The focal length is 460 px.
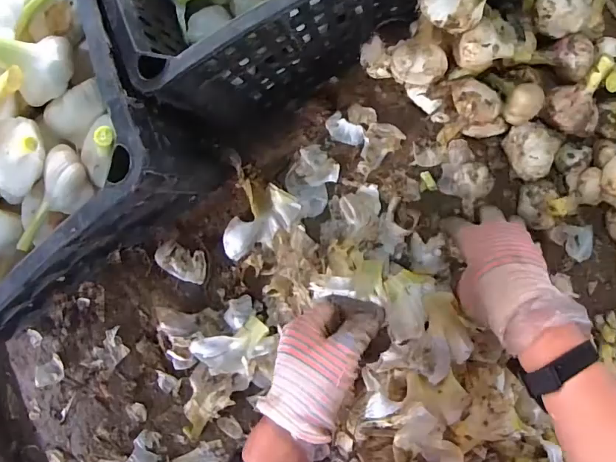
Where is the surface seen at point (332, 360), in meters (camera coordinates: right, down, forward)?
(0.016, 0.099, 0.342)

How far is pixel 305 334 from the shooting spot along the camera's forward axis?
0.361 meters

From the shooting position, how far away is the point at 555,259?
471 millimetres

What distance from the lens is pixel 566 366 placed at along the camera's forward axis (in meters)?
0.314

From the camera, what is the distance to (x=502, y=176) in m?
0.464

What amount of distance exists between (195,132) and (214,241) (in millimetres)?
165

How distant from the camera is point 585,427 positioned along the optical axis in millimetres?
284

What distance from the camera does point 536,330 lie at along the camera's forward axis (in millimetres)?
332

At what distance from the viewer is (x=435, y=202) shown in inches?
19.31

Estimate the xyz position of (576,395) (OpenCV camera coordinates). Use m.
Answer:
(0.206, 0.136, 0.299)

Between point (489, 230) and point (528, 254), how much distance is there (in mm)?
45

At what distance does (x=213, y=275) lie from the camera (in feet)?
1.773

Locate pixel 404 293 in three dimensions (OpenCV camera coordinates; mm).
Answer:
(97, 63, 449)

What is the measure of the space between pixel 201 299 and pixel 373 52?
340 mm

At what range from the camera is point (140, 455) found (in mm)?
535
